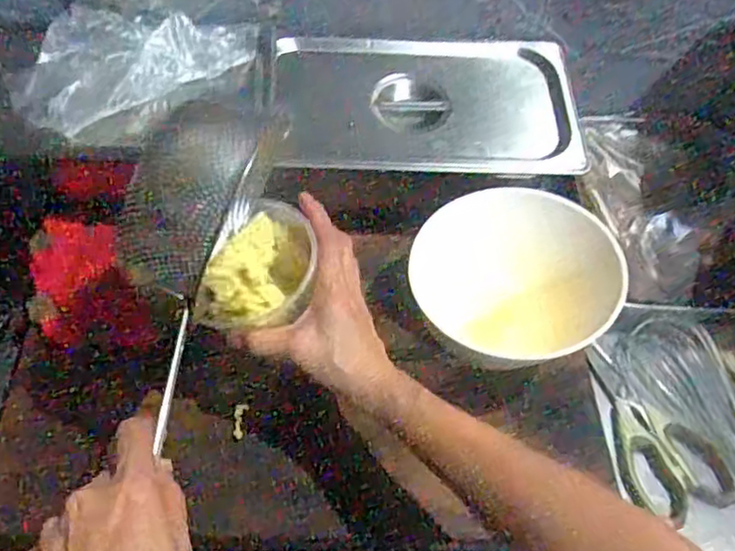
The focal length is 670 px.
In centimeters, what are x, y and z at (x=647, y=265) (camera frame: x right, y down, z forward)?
(28.8, -1.0, 69.5)

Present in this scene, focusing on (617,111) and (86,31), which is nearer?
(86,31)

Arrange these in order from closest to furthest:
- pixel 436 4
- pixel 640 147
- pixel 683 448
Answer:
pixel 683 448, pixel 436 4, pixel 640 147

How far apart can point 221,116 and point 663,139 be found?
480mm

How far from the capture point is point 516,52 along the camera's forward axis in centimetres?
67.2

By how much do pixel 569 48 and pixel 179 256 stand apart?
1.545 ft

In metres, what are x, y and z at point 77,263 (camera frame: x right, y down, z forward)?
(-0.265, -0.011, 0.602)

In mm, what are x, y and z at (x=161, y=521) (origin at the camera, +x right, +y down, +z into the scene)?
(-99, 118, 317)

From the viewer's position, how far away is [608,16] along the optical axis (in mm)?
724

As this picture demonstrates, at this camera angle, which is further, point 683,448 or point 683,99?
point 683,99

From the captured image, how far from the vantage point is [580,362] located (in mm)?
586

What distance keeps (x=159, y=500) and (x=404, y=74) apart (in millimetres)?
465

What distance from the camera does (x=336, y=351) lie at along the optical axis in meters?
0.465

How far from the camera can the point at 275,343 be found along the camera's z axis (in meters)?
0.472

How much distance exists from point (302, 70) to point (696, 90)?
419mm

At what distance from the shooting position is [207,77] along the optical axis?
630mm

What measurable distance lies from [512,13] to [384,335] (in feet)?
1.180

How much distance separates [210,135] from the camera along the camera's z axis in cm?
63.6

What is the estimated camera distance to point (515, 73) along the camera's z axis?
2.155ft

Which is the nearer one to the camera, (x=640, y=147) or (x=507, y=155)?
(x=507, y=155)

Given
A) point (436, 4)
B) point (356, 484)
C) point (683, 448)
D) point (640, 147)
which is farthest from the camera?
point (640, 147)

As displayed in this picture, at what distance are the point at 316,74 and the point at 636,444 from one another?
18.01 inches

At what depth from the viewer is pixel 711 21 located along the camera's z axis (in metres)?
0.709
